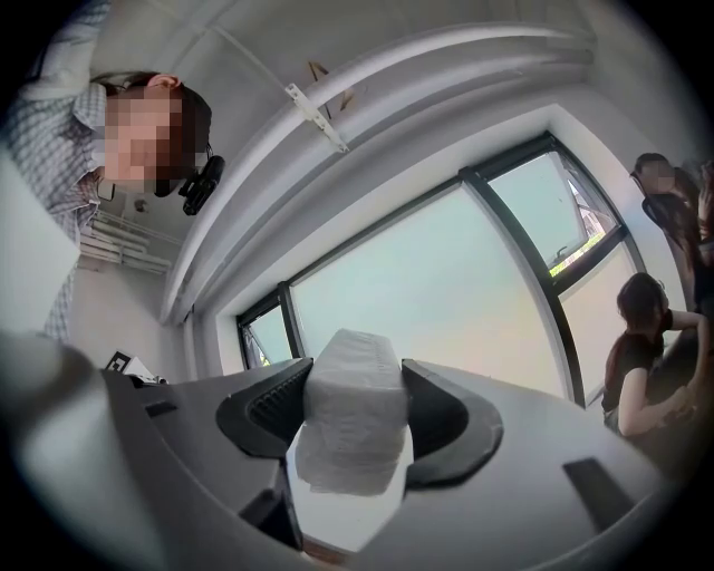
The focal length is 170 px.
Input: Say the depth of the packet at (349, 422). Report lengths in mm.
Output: 68 mm
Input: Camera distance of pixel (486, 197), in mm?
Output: 777 mm
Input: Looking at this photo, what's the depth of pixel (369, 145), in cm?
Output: 79.5 cm
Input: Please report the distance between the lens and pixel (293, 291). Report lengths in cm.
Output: 144.8 cm
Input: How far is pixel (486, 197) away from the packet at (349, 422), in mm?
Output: 1181 mm
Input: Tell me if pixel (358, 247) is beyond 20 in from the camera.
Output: Yes
